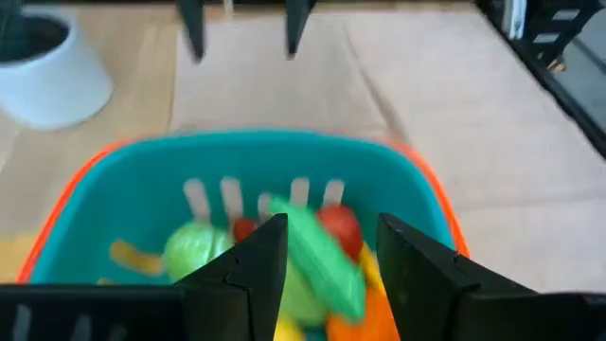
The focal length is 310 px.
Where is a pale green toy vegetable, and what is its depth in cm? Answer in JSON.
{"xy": [325, 265], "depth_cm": 19.6}
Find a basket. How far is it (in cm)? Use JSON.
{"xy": [127, 198], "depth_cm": 20.3}
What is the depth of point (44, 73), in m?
0.273
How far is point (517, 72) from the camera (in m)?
0.416
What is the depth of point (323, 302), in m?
0.198
